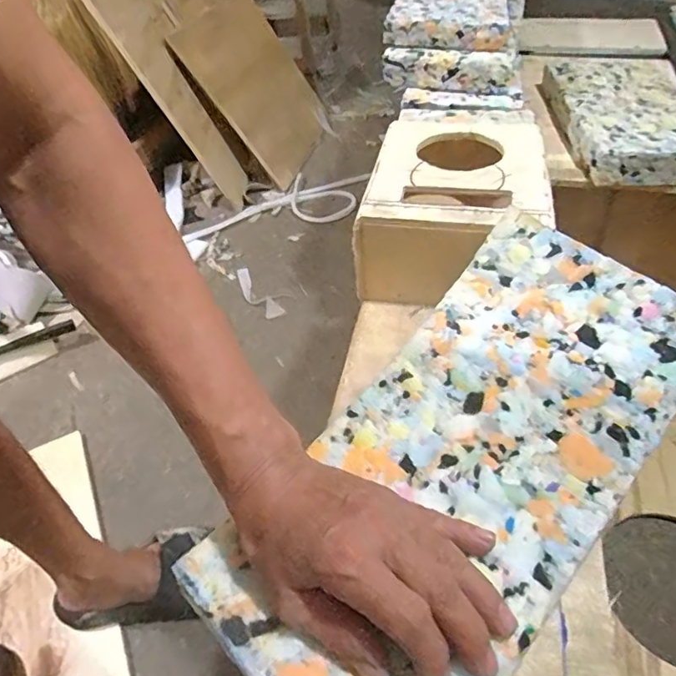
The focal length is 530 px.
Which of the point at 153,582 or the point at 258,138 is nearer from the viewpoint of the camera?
the point at 153,582

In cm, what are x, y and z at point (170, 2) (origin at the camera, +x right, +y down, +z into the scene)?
(-48.5, -97.7, 148.5)

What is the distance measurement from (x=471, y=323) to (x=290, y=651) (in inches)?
9.26

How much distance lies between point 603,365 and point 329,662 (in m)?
0.245

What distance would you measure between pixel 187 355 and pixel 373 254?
0.755 feet

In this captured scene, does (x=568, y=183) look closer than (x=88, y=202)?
No

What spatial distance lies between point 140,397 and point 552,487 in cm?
88.2

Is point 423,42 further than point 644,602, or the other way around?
point 644,602

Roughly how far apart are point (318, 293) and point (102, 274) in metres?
0.963

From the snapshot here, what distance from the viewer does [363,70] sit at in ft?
7.358

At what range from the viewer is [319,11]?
7.669ft

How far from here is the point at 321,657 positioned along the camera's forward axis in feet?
0.913

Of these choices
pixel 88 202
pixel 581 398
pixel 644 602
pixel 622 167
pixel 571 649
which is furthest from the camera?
pixel 644 602

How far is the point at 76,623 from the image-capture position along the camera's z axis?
737 mm

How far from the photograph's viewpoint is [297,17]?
6.607 feet

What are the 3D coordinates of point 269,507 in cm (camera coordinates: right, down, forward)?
(-3.6, 9.0, 29.0)

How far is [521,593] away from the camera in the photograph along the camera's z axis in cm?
29.0

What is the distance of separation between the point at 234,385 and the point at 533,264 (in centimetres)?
23.4

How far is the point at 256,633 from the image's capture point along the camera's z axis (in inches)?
11.38

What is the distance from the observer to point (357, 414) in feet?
1.232

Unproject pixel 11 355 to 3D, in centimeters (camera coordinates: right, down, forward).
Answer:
(-67.8, 3.2, 113.1)

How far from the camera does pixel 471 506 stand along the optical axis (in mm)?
326

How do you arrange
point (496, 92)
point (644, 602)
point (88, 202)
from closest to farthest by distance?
point (88, 202) < point (496, 92) < point (644, 602)
